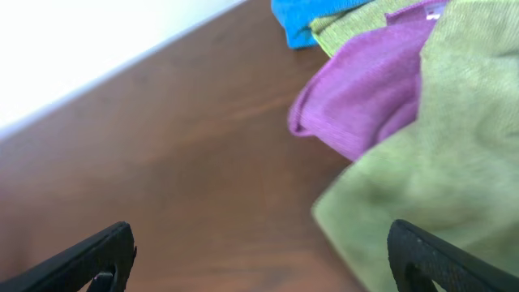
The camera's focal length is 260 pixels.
Query: Say the purple cloth at (x=355, y=105) is blown leftward. Does it drift toward the edge or the middle of the image?
Options: the edge | the middle
Result: the middle
Query: After spinning the image half a turn, is the purple cloth at (x=355, y=105) on the right-hand side?
Options: yes | no
Result: no
